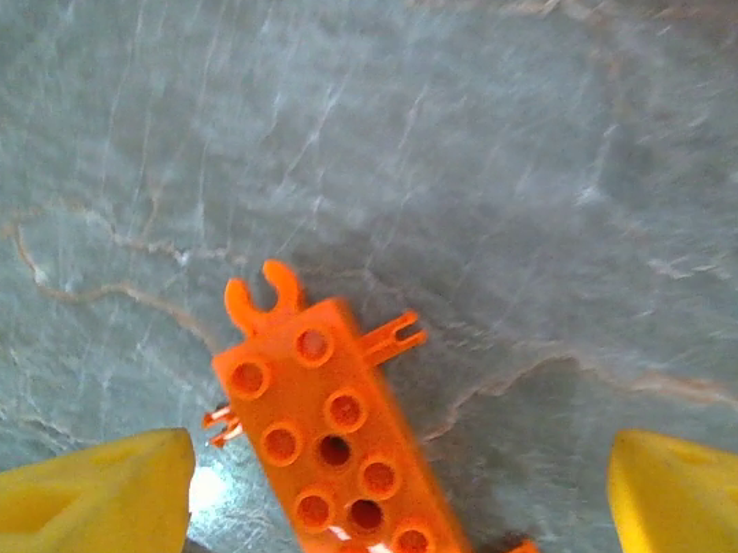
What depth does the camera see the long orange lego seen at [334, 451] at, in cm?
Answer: 12.7 centimetres
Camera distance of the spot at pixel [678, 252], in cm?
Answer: 13.3 centimetres
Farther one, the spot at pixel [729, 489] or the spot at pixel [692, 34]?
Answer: The spot at pixel [692, 34]
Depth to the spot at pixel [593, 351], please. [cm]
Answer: 13.5 centimetres
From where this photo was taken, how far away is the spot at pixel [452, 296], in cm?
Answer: 13.8 centimetres
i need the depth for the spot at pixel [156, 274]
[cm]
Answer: 14.7 centimetres
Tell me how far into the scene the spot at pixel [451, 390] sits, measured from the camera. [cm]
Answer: 13.8 centimetres
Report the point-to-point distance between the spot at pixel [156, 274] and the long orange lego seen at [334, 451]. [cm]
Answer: 6.7 centimetres
